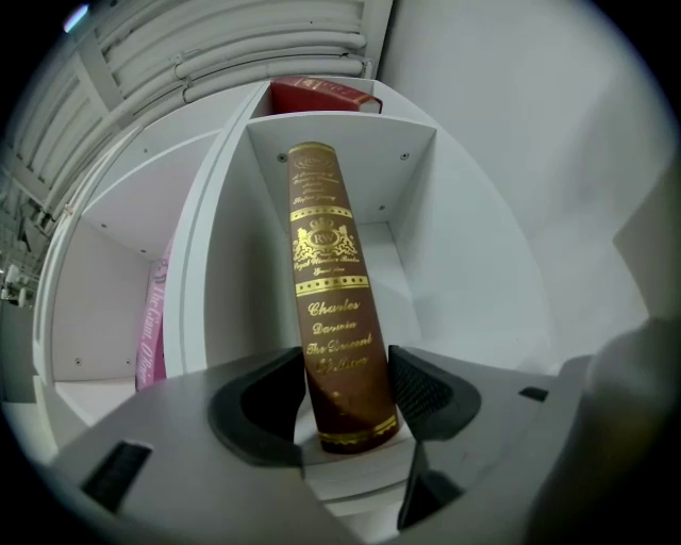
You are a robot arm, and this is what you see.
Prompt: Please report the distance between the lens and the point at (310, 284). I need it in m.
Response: That's 0.083 m.

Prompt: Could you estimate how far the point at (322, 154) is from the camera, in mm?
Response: Somewhere near 111 mm.

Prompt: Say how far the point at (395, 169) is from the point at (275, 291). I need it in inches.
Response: They're about 10.7 in apart.

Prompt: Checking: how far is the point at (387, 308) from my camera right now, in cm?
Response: About 32.8 cm from the camera.

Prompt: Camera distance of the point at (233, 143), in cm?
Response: Its depth is about 11.5 cm.

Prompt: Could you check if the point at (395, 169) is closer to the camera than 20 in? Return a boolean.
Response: True

